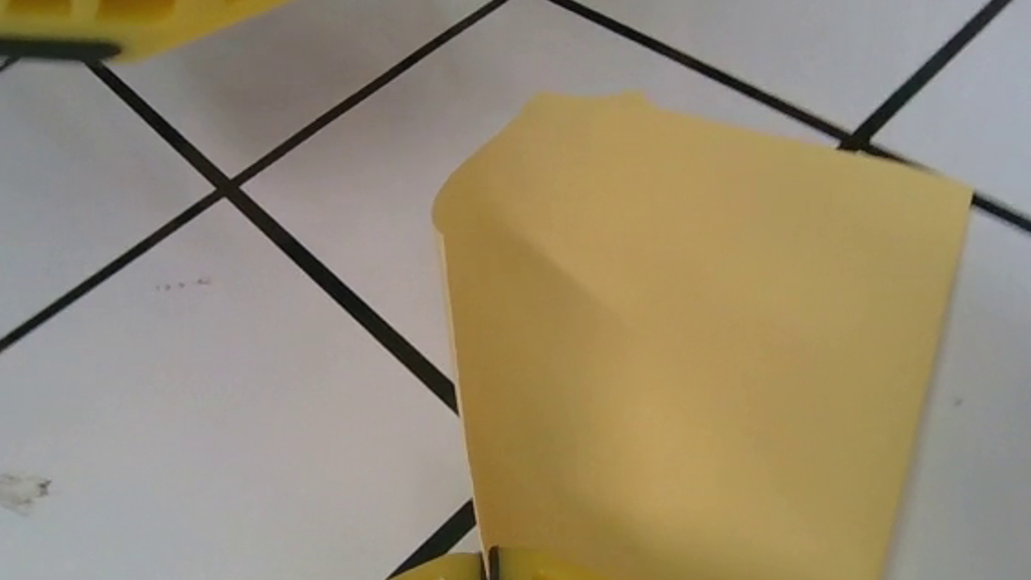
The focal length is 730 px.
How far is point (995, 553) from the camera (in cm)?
10.7
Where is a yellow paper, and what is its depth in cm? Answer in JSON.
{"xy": [699, 309], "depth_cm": 13.4}
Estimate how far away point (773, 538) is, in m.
0.111
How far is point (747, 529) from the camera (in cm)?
11.2
